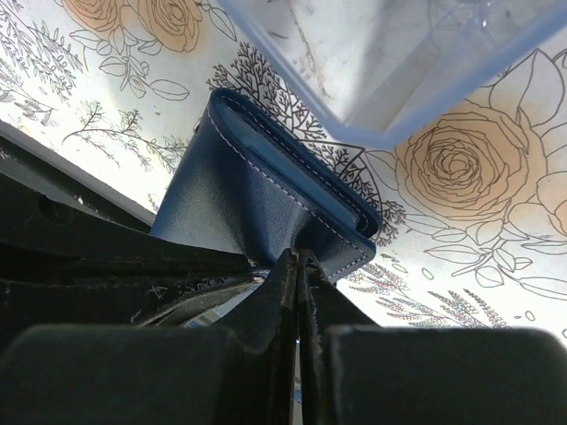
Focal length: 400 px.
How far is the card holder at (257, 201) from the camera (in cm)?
14.7
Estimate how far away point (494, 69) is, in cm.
9.3
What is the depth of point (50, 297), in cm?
8.5
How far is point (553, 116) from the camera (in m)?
0.093
